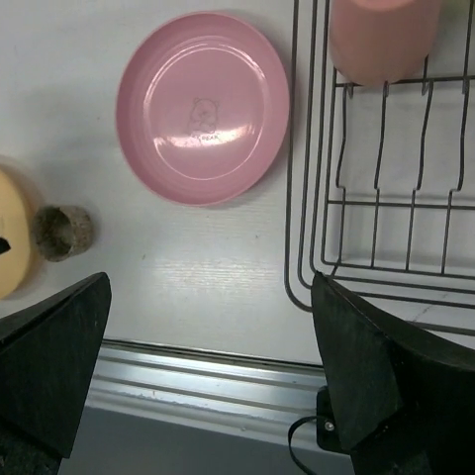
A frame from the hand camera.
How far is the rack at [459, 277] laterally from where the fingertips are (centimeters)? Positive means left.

-22.6

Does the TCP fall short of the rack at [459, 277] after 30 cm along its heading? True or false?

false

